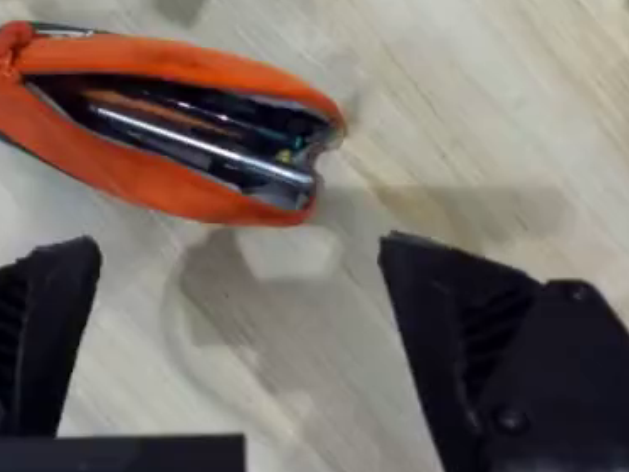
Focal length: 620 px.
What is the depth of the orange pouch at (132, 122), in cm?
33.5
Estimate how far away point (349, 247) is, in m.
0.394
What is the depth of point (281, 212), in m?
0.327
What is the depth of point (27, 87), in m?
0.312
